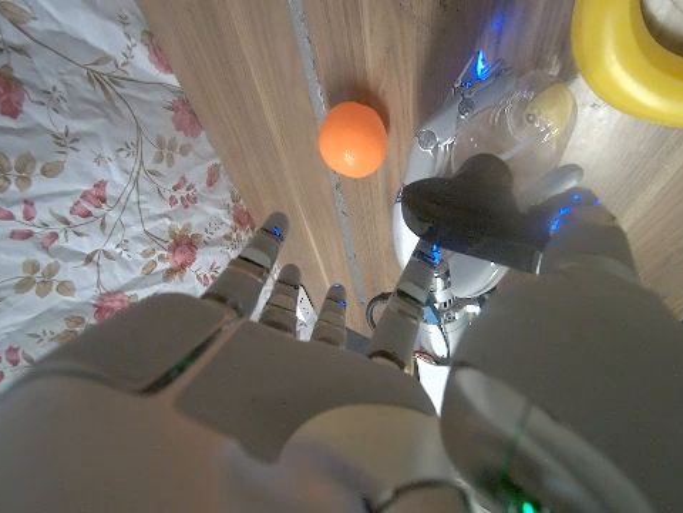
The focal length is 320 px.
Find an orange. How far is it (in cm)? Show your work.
Pixel: (353, 138)
Opposite edges: (319, 131), (386, 148)
Apparent size = √((386 - 319)² + (148 - 131)²) = 69 px
Physical size ≈ 7.3 cm
Distance = focal length × physical size / apparent size = 320 × 7.3 / 69 = 33.9 cm
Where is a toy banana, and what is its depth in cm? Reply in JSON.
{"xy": [682, 70], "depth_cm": 20.3}
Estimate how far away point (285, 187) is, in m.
0.555
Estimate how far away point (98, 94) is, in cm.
40.4
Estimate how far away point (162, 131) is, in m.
0.483
